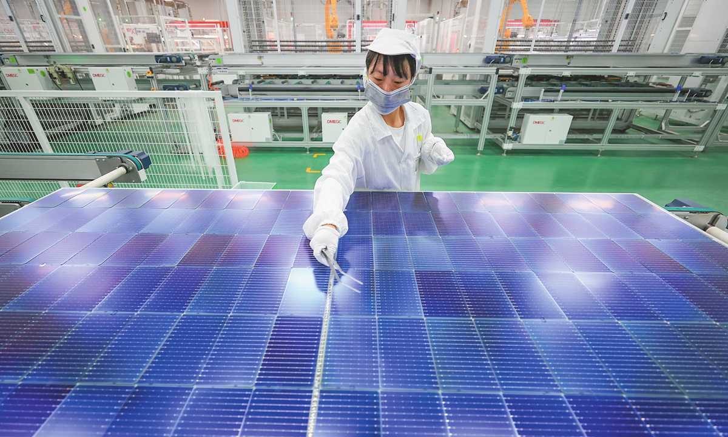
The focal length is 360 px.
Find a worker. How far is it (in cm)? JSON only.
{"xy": [378, 142], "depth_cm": 145.8}
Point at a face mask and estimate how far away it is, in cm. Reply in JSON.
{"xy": [386, 98], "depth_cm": 133.0}
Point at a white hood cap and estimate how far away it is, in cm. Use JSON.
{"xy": [397, 44], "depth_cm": 125.5}
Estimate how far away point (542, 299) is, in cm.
103.6
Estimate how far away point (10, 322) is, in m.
0.961
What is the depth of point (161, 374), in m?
0.849
